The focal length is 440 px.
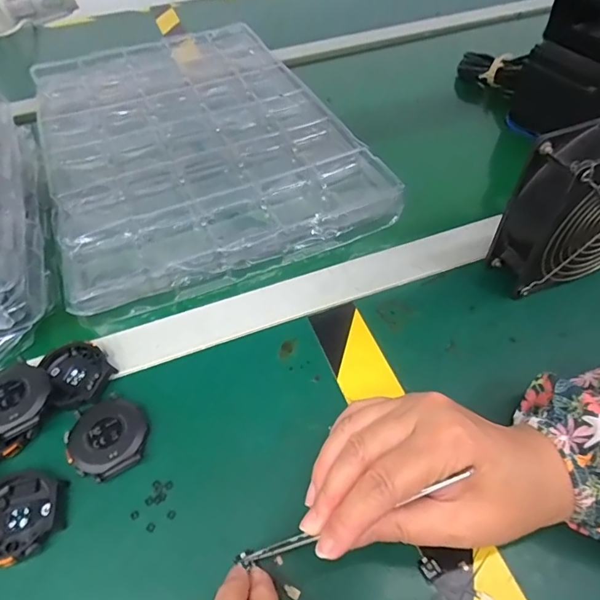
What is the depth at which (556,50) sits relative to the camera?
473 millimetres

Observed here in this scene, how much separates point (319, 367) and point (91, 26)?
0.858 m

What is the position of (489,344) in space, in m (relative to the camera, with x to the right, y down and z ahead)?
(0.141, 0.033, 0.329)

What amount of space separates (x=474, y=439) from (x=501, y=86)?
1.800 ft

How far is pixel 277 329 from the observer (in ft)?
1.116

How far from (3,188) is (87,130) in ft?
0.592

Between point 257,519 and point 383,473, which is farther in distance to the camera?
point 257,519

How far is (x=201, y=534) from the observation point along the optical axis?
258 millimetres

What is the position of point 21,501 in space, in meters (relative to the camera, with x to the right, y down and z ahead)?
(-0.170, 0.123, 0.269)

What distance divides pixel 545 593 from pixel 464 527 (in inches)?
3.08

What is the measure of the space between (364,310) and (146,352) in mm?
170

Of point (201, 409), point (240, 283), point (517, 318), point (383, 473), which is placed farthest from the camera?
point (240, 283)

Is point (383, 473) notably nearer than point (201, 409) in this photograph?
Yes

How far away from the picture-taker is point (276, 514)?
261mm

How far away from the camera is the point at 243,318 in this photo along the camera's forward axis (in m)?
0.346

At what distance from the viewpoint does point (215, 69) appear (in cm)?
63.0

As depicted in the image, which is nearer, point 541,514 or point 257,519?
point 541,514

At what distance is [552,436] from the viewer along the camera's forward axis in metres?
0.233

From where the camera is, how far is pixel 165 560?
0.825ft

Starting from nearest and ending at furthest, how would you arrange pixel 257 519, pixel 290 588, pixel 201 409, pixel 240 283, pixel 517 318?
pixel 290 588 < pixel 257 519 < pixel 201 409 < pixel 517 318 < pixel 240 283

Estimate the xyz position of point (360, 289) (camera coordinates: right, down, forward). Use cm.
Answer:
(5.0, -0.9, 36.4)

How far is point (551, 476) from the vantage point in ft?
0.697

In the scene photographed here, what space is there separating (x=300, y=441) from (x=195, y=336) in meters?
0.114
